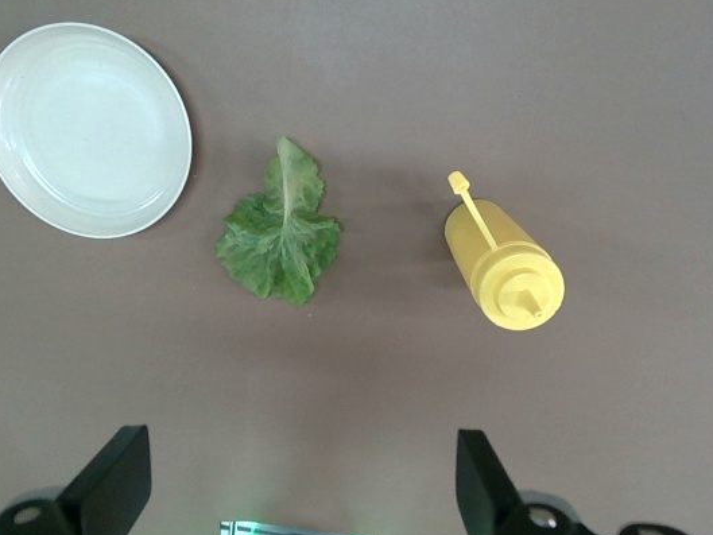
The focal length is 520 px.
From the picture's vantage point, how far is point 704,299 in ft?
1.836

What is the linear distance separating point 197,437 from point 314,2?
49.8 cm

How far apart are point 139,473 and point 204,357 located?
461mm

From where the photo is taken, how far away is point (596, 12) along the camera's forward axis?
46.1cm

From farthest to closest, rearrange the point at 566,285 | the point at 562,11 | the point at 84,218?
the point at 566,285 > the point at 84,218 > the point at 562,11

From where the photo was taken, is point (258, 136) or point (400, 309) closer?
point (258, 136)

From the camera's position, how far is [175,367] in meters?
0.593

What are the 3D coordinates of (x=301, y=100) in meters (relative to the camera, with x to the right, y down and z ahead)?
(-0.053, -0.159, 0.489)

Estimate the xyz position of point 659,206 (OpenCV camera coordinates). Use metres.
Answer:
(0.303, -0.061, 0.524)

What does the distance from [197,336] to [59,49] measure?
31.5cm

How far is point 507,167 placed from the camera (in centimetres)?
51.0

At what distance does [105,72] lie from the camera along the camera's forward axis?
0.473m

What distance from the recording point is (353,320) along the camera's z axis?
0.571 meters

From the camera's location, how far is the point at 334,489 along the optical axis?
654 millimetres

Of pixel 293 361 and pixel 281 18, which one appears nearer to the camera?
pixel 281 18

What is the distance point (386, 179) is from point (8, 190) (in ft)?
1.267

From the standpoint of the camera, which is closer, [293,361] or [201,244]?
[201,244]

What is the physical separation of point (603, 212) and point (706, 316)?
0.566ft

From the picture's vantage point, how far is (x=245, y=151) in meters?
0.507

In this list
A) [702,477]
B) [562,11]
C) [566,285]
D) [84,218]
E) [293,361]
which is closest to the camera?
[562,11]

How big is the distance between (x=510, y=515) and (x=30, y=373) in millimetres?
641

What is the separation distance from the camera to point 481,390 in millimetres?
601

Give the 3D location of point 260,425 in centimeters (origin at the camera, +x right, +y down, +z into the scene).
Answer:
(-11.4, 18.7, 62.0)
